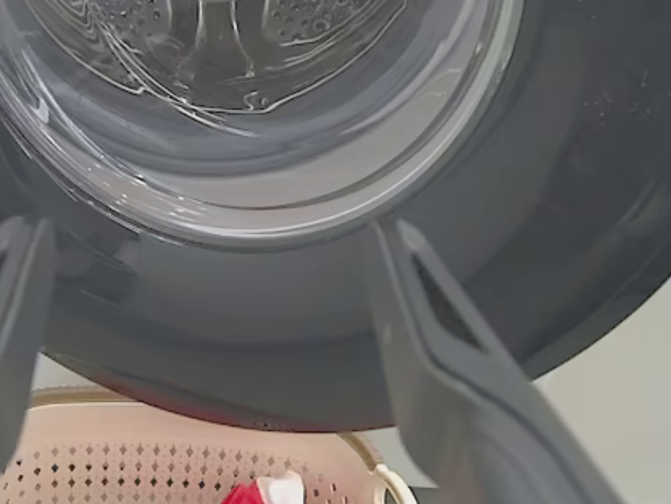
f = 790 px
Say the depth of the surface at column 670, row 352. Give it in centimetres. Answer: approximately 89.9 centimetres
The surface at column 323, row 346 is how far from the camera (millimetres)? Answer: approximately 423 millimetres
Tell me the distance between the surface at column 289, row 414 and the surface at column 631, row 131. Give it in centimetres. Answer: approximately 23.1 centimetres
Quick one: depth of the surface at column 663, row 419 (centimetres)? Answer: approximately 81.0 centimetres
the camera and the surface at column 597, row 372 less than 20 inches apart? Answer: no
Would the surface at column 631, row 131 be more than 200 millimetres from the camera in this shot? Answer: yes
